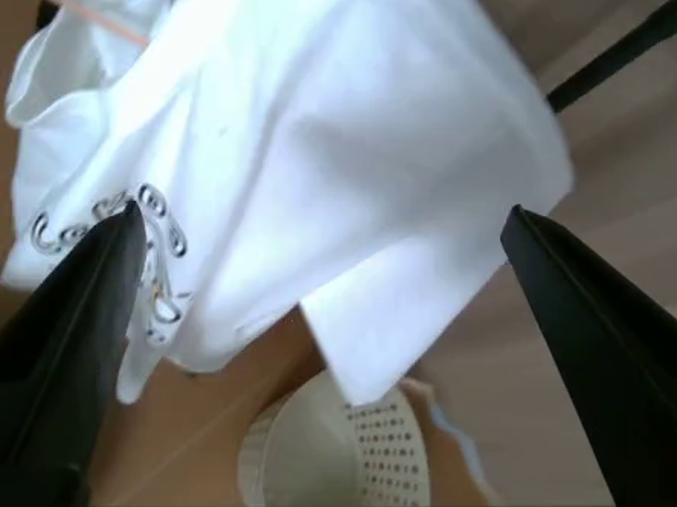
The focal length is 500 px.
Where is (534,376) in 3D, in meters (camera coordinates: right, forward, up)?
(0.375, 0.990, -0.238)

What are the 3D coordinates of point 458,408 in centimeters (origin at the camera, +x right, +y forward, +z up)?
(28.5, 122.0, -37.4)

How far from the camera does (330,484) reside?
1.169 meters

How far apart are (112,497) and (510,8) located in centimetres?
116.3

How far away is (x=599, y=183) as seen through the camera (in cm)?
71.2

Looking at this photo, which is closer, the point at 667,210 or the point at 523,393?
the point at 667,210

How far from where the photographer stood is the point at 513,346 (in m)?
0.992

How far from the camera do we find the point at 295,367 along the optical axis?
1304 millimetres

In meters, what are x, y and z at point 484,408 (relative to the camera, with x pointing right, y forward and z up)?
(0.327, 1.155, -0.353)

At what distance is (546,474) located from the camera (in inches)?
43.65

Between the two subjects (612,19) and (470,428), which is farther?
(470,428)

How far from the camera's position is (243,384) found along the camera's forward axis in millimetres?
1229

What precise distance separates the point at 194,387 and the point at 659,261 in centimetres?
96.3

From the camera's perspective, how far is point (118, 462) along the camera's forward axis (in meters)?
1.052

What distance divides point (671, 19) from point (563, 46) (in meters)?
0.311

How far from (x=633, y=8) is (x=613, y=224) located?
291 millimetres

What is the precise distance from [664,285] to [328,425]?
75.7 cm

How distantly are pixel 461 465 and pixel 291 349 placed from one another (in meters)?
0.538

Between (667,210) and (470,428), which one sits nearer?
(667,210)

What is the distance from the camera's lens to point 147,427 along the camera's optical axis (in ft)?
3.607

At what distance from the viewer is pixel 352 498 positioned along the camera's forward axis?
3.760 ft
